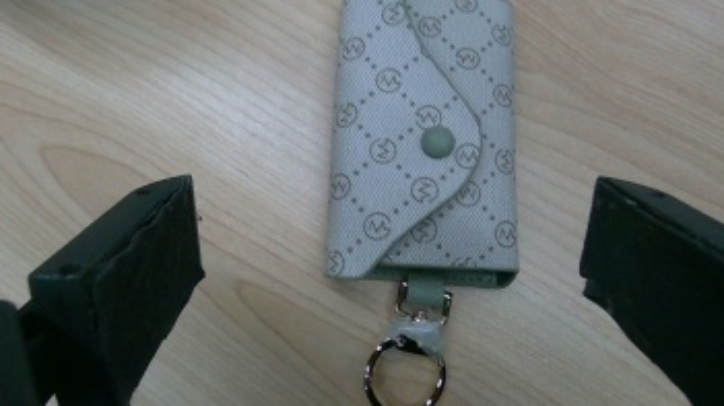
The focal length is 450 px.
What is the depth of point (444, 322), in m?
0.151
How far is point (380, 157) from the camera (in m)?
0.144
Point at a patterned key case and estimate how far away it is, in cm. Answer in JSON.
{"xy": [421, 186], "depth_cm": 14.1}
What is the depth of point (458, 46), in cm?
16.0
